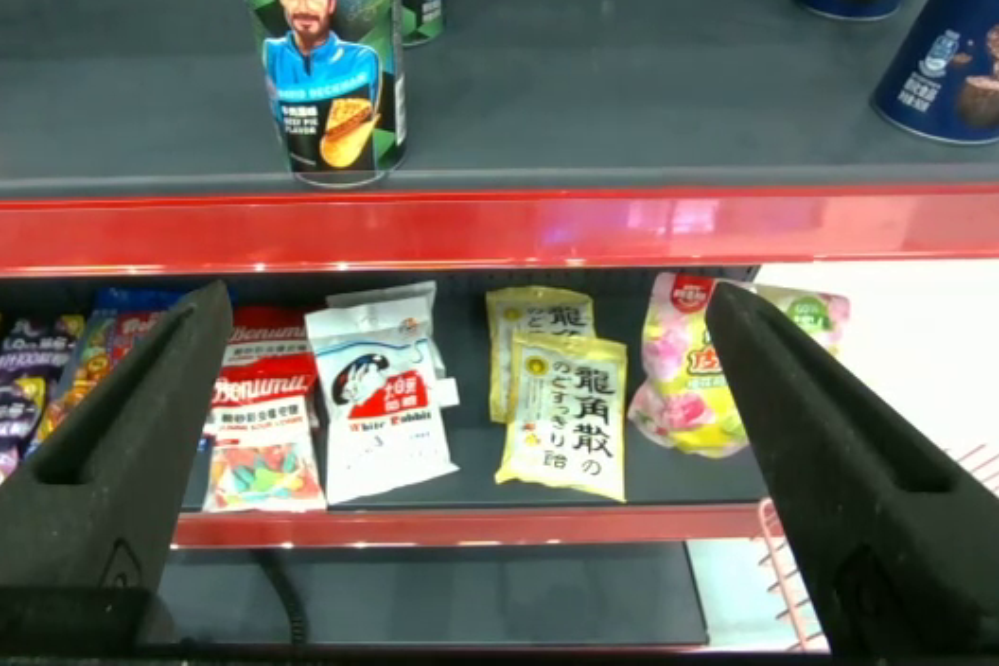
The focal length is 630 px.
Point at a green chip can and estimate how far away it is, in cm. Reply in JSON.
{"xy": [330, 35], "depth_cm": 25.3}
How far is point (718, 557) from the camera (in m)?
1.03
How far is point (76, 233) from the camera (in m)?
0.32
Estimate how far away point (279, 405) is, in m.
0.67
